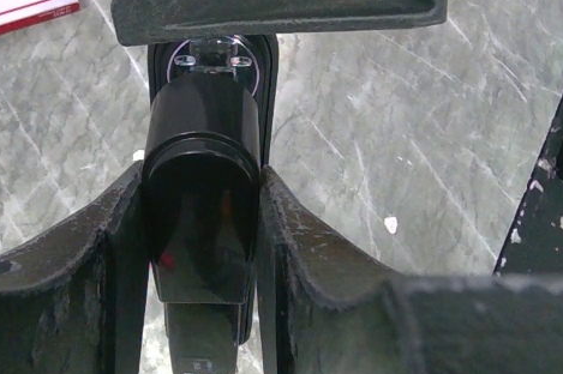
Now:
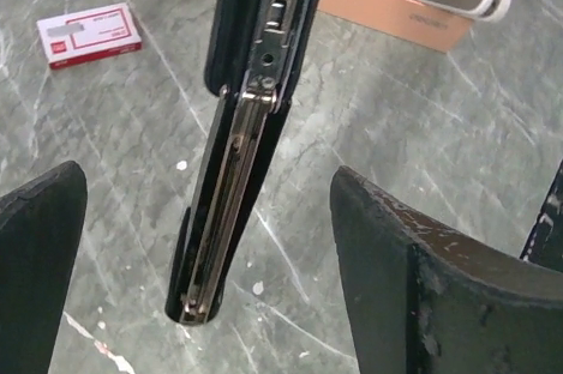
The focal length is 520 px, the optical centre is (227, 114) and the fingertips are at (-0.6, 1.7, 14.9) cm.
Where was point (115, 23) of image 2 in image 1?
out of view
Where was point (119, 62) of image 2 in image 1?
[53, 29]
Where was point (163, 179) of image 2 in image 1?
[118, 174]
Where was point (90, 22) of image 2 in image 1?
out of view
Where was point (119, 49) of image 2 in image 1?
[51, 13]
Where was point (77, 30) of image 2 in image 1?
out of view
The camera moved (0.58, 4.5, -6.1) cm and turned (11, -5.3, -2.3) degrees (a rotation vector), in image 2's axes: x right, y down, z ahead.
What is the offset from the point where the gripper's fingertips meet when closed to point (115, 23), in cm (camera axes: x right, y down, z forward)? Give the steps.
Match in image 1: out of view, so can't triangulate
Depth ≈ 38.8 cm
Right of the camera = (x − centre x) × depth ÷ focal length = (115 − 227) × 38.8 ÷ 520 = -8.4 cm
Down from the camera = (y − centre y) × depth ÷ focal length = (23 − 114) × 38.8 ÷ 520 = -6.8 cm
Offset = (right, down, depth) − fingertips = (-8.4, -6.8, 38.8) − (-0.6, 1.7, 14.9) = (-7.8, -8.5, 23.9) cm
Between the fingers? no
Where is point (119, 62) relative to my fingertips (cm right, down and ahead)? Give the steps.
Match in image 1: (53, 29)
Lens distortion: small
With the camera's turn undone = (53, 29) rotated by (-11, 5.3, 2.3) degrees = (109, 125)
Shift in y = 125 − 62 = 63 px
Pixels from centre = 125 − 114 = 11 px
Depth = (focal length × move down − pixels from centre × move ahead) ÷ shift = (520 × 4.5 − 11 × (-6.1)) ÷ 63 = (2340 − (-67.1)) ÷ 63 = 2407.1 ÷ 63 = 38.2 cm
Right of the camera = (x − centre x) × depth ÷ focal length = (119 − 227) × 38.2 ÷ 520 = -7.9 cm
Down from the camera = (y − centre y) × depth ÷ focal length = (62 − 114) × 38.2 ÷ 520 = -3.8 cm
Offset = (right, down, depth) − fingertips = (-7.9, -3.8, 38.2) − (-0.6, 1.7, 14.9) = (-7.3, -5.5, 23.3) cm
Between the fingers? no
